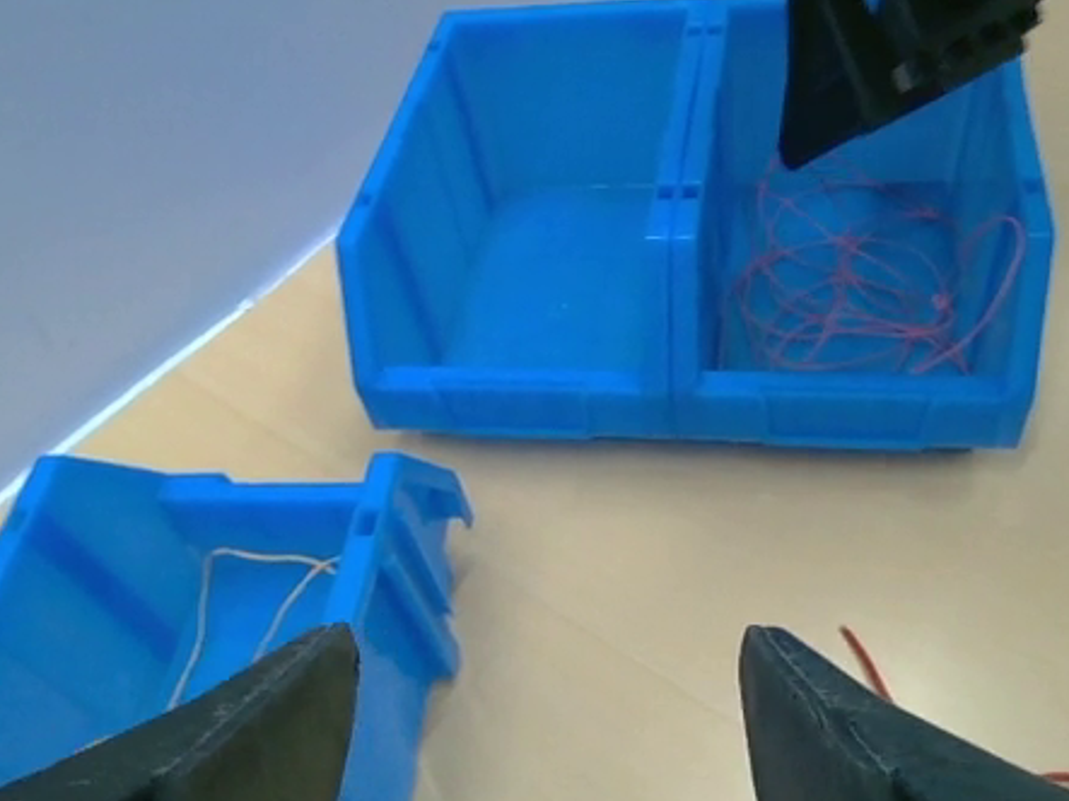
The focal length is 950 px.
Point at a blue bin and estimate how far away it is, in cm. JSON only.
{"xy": [457, 261], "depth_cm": 54.0}
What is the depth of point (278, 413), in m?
0.526
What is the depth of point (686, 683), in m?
0.398
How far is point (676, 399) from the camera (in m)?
0.421
